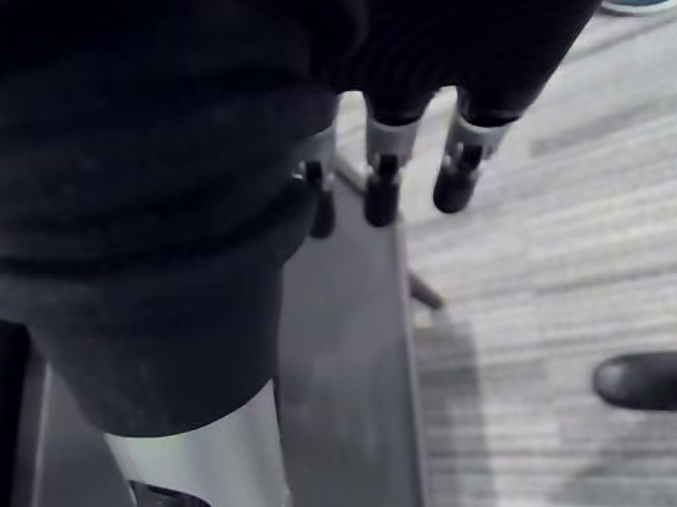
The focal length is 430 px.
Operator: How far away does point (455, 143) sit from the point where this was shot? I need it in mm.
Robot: 136 millimetres
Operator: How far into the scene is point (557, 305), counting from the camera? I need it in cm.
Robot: 58.0 centimetres
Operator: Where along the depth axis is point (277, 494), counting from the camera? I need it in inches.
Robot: 3.0 inches
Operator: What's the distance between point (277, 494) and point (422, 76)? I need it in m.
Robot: 0.076 metres
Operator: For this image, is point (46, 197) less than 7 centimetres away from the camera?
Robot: yep
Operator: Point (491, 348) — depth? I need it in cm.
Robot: 61.6 centimetres
